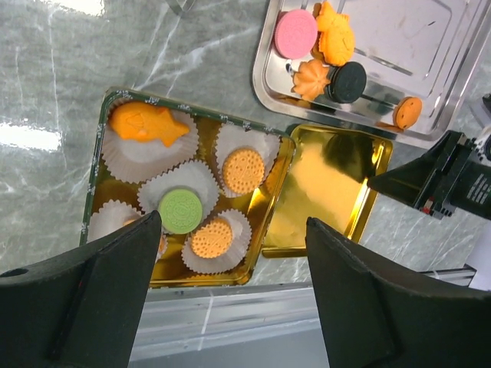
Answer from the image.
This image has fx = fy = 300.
The length of the orange fish cookie seen at (x=146, y=124) is about 0.065 m.
For the orange flower cookie seen at (x=311, y=77), the width is 0.036 m.
Seen from the camera, the gold tin seen at (x=98, y=165) lies at a depth of 0.246 m.
In this photo, of the small orange round seen at (x=408, y=111) and the orange fish cookie seen at (x=146, y=124), the one closer to the camera is the orange fish cookie.
In this image, the depth of the green cookie seen at (x=181, y=211) is roughly 0.292 m.
The round orange biscuit seen at (x=243, y=170) and the orange figure-shaped cookie seen at (x=336, y=34) are 0.167 m apart.
From the viewpoint of this photo, the black cookie seen at (x=349, y=82) is 0.334 m away.
